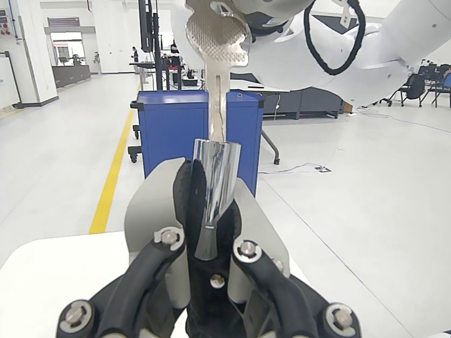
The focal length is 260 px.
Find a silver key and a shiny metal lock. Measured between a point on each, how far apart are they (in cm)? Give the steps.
Silver key: at (216, 38), depth ~ 13.3 cm
Shiny metal lock: at (216, 189), depth ~ 11.1 cm
Difference in the image plane ~ 7.8 cm
Depth difference = 13.3 - 11.1 = 2.2 cm
Distance = sqrt(difference in the image plane**2 + depth difference**2) = sqrt(7.8**2 + 2.2**2) = 8.1 cm
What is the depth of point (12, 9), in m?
4.476
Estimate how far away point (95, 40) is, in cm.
679.5
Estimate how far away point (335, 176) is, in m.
2.351
